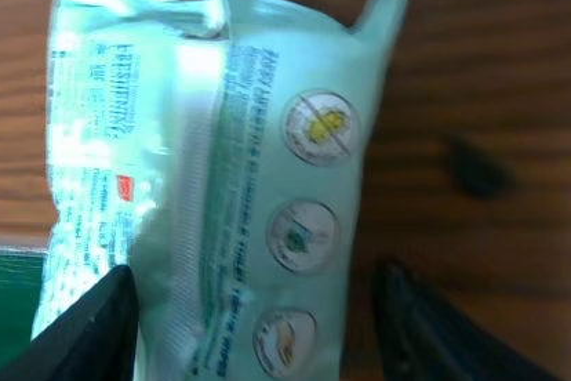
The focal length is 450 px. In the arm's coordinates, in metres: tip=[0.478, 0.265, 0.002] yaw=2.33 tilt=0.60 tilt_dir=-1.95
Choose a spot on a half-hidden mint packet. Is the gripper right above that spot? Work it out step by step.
Half-hidden mint packet: pixel (215, 89)
Going straight down, the gripper lands at: (245, 302)
Gap right in the image ≈ -0.001 m
Gap up in the image ≈ 0.042 m
Image right, in the arm's axes = (cos(yaw), sin(yaw)) = (cos(2.33), sin(2.33)) = (-0.688, 0.725)
Image up, in the arm's axes = (-sin(yaw), cos(yaw)) = (-0.725, -0.688)
Move = gap right * image right + gap up * image up = -0.001 * (-0.688, 0.725) + 0.042 * (-0.725, -0.688) = (-0.030, -0.030) m
Goal = tip + move = (0.478, 0.265) + (-0.030, -0.030) = (0.448, 0.235) m
Length of the move = sqrt((-0.030)^2 + (-0.030)^2) = 0.042 m
Lined up (within 0.02 m)? 0.042 >= 0.02, so no
